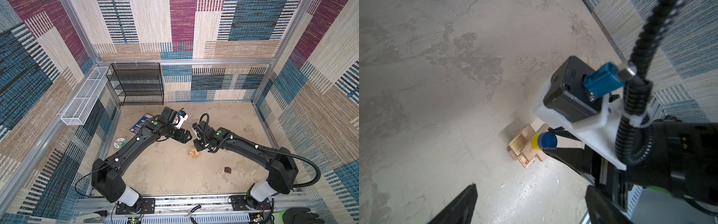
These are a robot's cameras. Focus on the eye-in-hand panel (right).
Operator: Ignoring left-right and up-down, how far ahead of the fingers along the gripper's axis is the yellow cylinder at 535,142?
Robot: 11.4 centimetres along the approach axis.
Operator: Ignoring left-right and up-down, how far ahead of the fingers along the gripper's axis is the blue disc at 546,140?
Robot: 9.8 centimetres along the approach axis.
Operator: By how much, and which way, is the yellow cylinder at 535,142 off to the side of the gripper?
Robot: For the yellow cylinder at 535,142: 0.9 centimetres right.
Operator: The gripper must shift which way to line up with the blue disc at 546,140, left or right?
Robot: It's right for the blue disc at 546,140.
